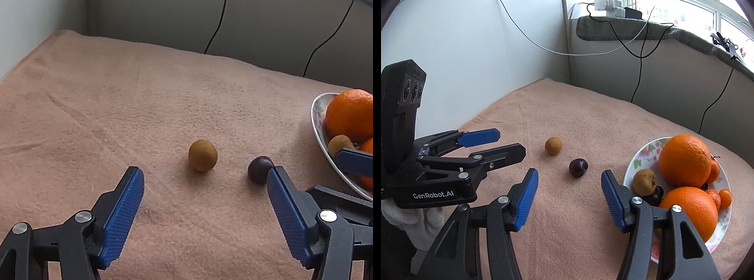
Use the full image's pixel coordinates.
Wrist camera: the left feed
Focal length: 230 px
Straight-line distance, the tan fruit at <203, 155> to the plum at <260, 169>: 5.1 centimetres.
The tan fruit at <203, 155> measures 2.4 centimetres across.
The plum at <260, 169> is at a depth of 19.0 centimetres.
